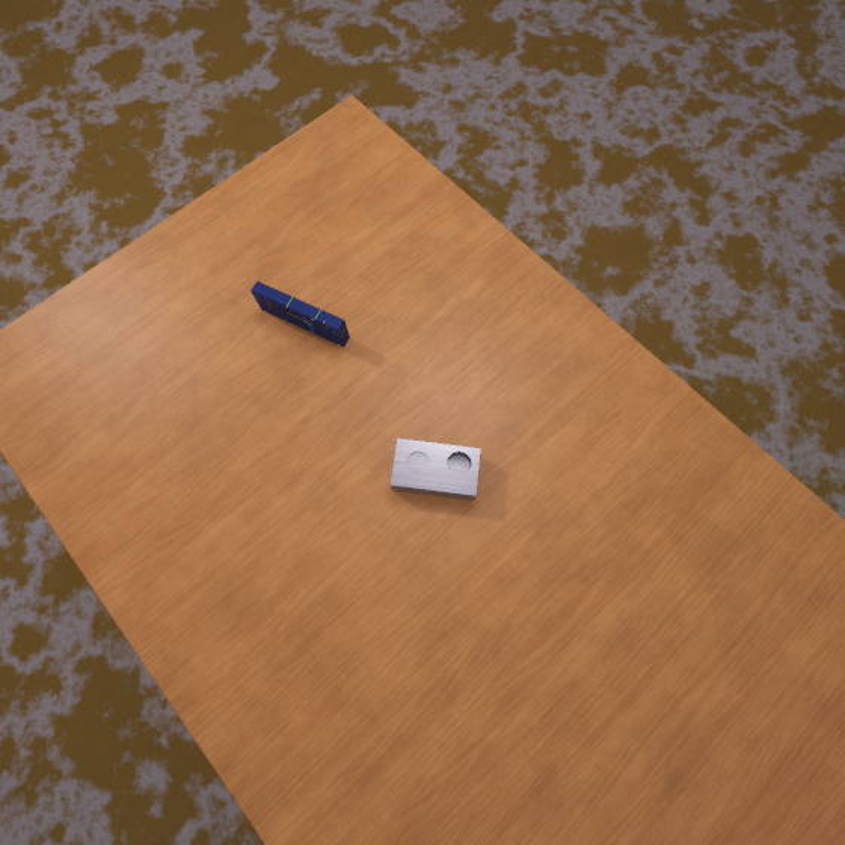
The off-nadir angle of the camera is 18°.
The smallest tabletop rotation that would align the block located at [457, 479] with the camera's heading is 81°.
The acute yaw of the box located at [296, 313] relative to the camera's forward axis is 62°.
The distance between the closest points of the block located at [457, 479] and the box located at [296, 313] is 6 inches.
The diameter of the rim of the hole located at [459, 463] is 1 inch.
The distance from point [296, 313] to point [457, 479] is 12 inches.
